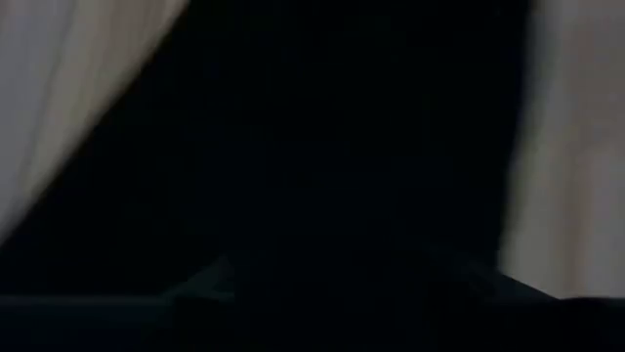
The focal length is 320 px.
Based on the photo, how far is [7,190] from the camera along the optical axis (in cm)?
16.7

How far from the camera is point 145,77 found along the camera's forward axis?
0.177 metres

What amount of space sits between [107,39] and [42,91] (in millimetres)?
46

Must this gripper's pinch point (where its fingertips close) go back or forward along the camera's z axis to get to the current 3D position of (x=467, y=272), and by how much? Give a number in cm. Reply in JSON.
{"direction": "back", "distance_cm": 4.1}

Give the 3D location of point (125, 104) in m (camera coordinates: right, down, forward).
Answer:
(-0.106, -0.042, 0.175)

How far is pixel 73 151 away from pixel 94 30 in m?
0.071

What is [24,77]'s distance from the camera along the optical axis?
17.5cm

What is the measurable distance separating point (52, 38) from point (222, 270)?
0.197 metres

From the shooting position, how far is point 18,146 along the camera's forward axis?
0.170 m

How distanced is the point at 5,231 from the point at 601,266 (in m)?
0.321

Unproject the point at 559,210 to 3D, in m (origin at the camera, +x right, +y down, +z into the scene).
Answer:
(0.137, 0.018, 0.176)

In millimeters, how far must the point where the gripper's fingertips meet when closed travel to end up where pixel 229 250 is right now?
82

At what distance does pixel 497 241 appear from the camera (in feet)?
0.566

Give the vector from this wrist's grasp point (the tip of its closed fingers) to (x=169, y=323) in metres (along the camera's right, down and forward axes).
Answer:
(-0.026, -0.003, -0.075)

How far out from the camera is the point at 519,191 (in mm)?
176

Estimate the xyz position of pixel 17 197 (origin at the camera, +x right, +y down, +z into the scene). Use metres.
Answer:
(-0.159, 0.010, 0.167)

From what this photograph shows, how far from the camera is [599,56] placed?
0.617 ft

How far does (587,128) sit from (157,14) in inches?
10.20

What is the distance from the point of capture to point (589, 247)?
0.570 feet

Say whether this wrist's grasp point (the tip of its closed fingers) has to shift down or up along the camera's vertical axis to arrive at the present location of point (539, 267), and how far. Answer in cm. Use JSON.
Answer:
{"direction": "down", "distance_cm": 2.9}

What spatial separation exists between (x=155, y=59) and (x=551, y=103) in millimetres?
231

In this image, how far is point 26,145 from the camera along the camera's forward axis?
6.70 inches
